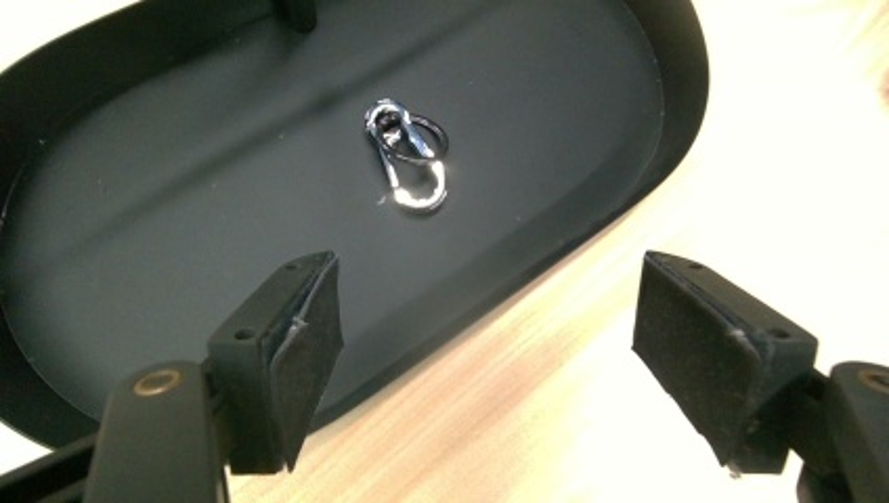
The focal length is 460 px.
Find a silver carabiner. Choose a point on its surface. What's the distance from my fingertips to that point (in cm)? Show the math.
Where the fingertips would meet: at (483, 281), depth ≈ 11.4 cm
Silver carabiner: at (391, 122), depth ≈ 19.2 cm
Ahead = object depth − fingertip depth = 19.2 − 11.4 = 7.8 cm
Right of the fingertips ≈ -3.2 cm
Down from the fingertips ≈ -6.2 cm
Distance = √(ahead² + right² + down²) = √(7.8² + (-3.2)² + (-6.2)²) = 10.5 cm
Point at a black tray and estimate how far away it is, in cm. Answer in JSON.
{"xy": [193, 170], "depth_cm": 17.4}
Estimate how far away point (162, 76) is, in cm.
17.7
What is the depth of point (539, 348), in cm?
19.0
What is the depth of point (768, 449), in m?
0.072
